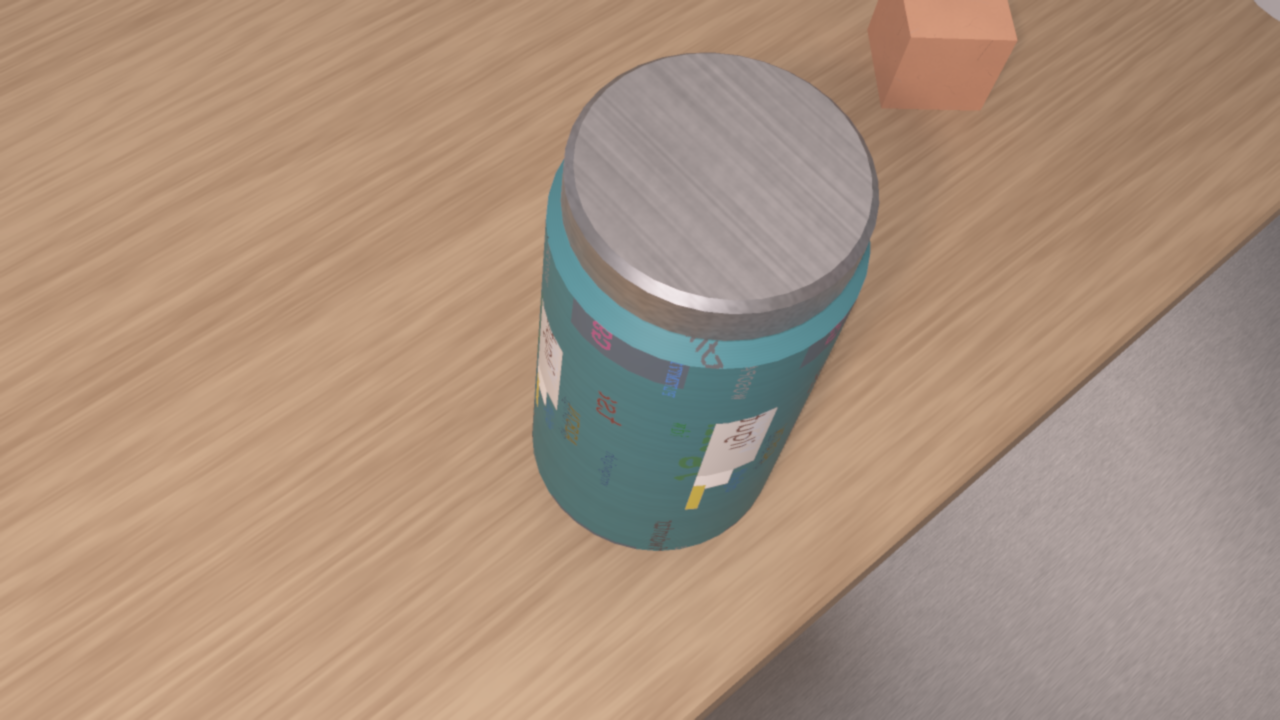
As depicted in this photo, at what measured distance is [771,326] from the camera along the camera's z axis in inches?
10.18

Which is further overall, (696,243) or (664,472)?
(664,472)

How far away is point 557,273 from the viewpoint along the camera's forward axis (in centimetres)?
27.3

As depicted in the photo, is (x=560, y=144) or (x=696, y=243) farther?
(x=560, y=144)

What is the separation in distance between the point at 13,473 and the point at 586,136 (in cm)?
21.1

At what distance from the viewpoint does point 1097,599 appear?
1217mm

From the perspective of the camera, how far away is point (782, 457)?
390mm

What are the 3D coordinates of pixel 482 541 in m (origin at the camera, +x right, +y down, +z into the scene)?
(-0.046, 0.053, 0.368)

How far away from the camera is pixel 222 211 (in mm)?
411

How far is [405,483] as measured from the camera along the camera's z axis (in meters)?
0.37

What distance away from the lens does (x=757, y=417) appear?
11.55 inches

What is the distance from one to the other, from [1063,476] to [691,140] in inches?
43.38

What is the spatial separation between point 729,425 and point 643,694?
10.0 cm

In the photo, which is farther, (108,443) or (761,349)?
(108,443)

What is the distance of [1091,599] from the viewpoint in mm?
1216

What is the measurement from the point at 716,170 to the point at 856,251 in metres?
0.03

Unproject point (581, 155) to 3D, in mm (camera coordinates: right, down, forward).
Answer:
(-12, -42, 263)

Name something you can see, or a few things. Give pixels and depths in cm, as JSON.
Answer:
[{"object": "jar", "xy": [692, 291], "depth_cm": 25.0}]
